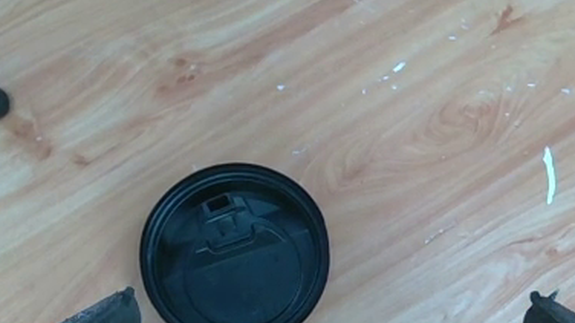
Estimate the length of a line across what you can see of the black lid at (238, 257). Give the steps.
Actual span ≈ 9.1 cm
Opposite edges: (141, 257), (328, 257)
Span in pixels = 328 − 141 = 187 px
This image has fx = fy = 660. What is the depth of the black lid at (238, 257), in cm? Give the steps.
Distance from the camera = focal length × actual span ÷ span in pixels = 660 × 9.1 ÷ 187 = 32.1 cm
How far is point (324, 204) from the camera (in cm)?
36.2
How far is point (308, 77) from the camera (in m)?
0.38
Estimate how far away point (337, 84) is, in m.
0.38
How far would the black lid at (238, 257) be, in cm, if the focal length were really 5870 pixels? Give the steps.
Distance from the camera = focal length × actual span ÷ span in pixels = 5870 × 9.1 ÷ 187 = 285.7 cm
